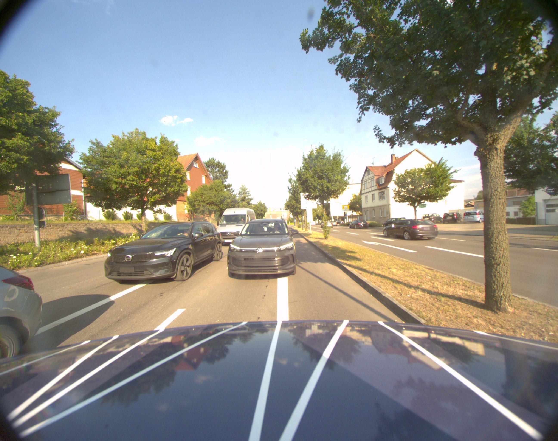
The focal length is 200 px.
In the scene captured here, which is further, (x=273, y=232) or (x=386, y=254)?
(x=386, y=254)

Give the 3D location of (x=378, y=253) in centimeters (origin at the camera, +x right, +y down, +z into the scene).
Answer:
(453, 140, 898)

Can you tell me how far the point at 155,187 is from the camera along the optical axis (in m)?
15.2

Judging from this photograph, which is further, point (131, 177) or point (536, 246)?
point (131, 177)

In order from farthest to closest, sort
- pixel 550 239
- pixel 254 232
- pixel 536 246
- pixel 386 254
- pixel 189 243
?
pixel 550 239 → pixel 536 246 → pixel 386 254 → pixel 254 232 → pixel 189 243

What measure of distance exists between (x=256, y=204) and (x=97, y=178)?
35448 millimetres

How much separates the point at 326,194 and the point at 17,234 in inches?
870

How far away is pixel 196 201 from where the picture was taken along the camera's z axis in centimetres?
2461

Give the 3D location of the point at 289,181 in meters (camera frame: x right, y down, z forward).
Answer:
(1.12, -5.13, 24.30)

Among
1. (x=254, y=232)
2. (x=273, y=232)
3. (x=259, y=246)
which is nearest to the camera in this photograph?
(x=259, y=246)

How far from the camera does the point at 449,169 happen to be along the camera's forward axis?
19.2 m

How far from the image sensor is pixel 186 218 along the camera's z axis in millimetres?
33803

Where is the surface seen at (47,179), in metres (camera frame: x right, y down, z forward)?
(-10.52, -1.96, 8.85)

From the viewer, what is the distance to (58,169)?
357 inches

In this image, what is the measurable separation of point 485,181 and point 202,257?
22.1ft

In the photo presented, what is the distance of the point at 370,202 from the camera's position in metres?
39.5

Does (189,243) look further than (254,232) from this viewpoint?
No

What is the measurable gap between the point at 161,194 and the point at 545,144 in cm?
2495

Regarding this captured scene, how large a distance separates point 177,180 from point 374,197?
34533 mm

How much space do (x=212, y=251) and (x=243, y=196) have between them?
44.7 meters

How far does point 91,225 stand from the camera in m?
18.4

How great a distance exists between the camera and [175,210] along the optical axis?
104ft

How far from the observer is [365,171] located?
133ft
